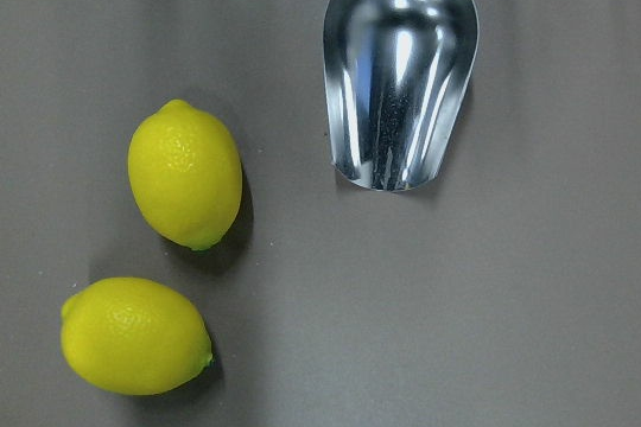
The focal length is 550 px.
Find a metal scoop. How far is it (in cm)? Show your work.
Pixel: (401, 16)
Endpoints: (324, 53), (474, 53)
Apparent size = 474 - 324 = 150 px
Physical size ≈ 9.5 cm
Distance from the camera = focal length * physical size / apparent size = 550 * 9.5 / 150 = 34.8 cm
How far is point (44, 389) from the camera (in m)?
0.374
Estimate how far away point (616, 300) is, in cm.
38.7
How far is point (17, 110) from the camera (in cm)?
37.5
